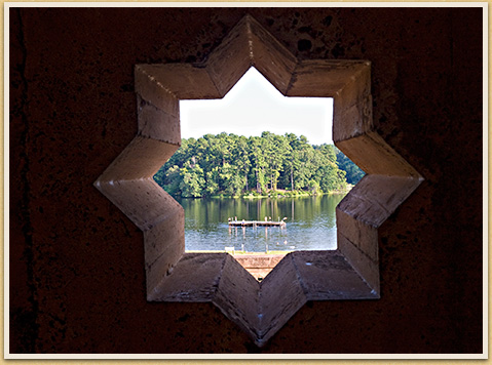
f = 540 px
Query: Grasp planning: width of the concrete window frame?
Result: ~107 cm
Query: What's the distance to the concrete window frame from the camera position?
Result: ~199 cm
